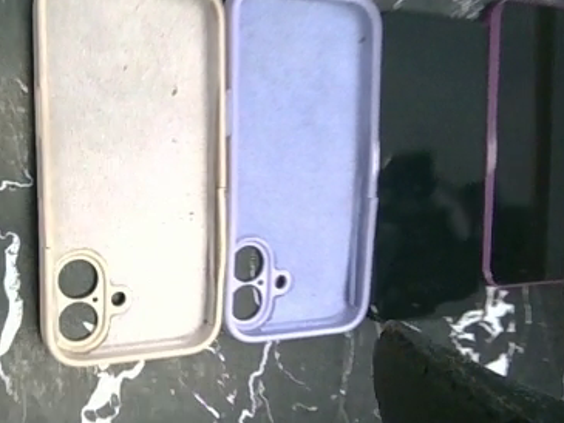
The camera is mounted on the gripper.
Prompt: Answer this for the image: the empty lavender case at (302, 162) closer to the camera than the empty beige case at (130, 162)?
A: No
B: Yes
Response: A: No

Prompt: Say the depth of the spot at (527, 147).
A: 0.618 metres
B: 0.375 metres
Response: B: 0.375 metres

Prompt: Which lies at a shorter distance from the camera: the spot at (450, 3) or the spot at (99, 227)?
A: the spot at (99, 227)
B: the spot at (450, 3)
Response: A: the spot at (99, 227)

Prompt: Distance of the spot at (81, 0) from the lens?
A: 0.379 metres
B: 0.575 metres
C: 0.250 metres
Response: C: 0.250 metres

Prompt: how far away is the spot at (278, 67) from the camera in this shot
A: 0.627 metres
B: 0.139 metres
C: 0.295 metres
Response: C: 0.295 metres

